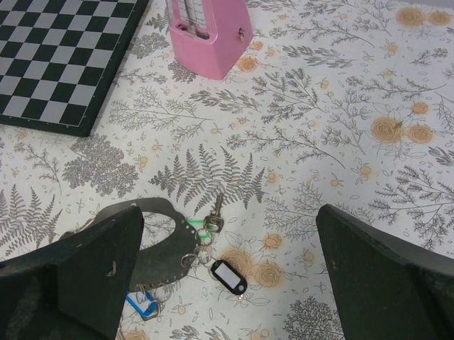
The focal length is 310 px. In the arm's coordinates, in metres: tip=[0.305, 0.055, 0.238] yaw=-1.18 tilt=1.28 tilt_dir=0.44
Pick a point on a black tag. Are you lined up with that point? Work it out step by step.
Black tag: pixel (233, 281)
Going straight down, the gripper lands at: (261, 265)
Gap right in the picture ≈ -0.033 m
Gap up in the picture ≈ -0.019 m
Picture right, in the arm's axes = (cos(yaw), sin(yaw)) = (cos(-1.18), sin(-1.18)) = (0.381, -0.925)
Picture up, in the arm's axes = (-sin(yaw), cos(yaw)) = (0.925, 0.381)
Move = gap right · picture right + gap up · picture up = -0.033 · (0.381, -0.925) + (-0.019) · (0.925, 0.381) = (-0.030, 0.023) m
Target = tip + move = (0.305, 0.055) + (-0.030, 0.023) = (0.275, 0.078) m
Distance to move = √((-0.030)² + 0.023²) = 0.038 m
Lined up (within 0.02 m)? 0.038 ≥ 0.02, so no
